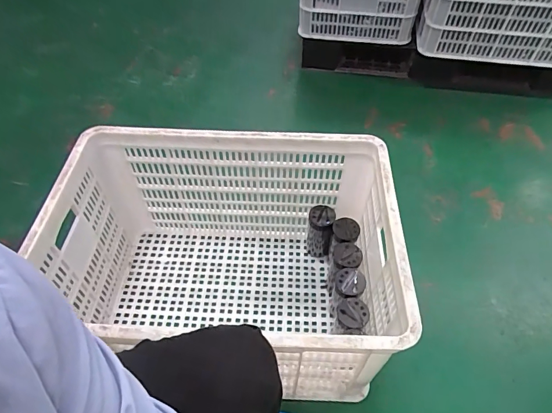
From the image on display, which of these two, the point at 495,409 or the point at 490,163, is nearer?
the point at 495,409

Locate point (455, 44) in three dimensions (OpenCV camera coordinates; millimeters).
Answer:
(550, -496, 1172)

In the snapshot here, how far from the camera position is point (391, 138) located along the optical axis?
3.926ft

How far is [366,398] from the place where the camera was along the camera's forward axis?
78.9cm

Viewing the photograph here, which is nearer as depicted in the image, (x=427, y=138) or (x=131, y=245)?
(x=131, y=245)

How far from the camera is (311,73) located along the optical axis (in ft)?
4.32

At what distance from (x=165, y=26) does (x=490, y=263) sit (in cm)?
138.8

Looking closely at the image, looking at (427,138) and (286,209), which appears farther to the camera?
(427,138)

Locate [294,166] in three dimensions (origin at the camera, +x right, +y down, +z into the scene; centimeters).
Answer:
(3.9, -8.5, 81.5)

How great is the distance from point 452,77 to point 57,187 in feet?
4.08

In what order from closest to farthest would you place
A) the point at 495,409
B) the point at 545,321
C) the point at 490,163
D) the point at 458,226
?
the point at 495,409 < the point at 545,321 < the point at 458,226 < the point at 490,163

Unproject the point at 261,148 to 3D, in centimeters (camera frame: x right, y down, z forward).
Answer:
(-2.9, -11.7, 76.9)

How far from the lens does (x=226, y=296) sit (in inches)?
36.31

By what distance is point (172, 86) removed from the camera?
1288 millimetres

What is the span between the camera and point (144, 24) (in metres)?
1.48

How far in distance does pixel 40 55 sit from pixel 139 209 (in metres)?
0.68

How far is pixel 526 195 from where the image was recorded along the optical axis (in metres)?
1.08

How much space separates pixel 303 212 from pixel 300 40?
792 millimetres

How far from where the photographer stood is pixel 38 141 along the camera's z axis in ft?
3.96

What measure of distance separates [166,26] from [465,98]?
1.13m

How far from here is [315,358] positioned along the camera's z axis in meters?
0.58

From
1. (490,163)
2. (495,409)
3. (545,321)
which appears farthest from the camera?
(490,163)

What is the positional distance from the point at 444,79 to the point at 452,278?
760mm
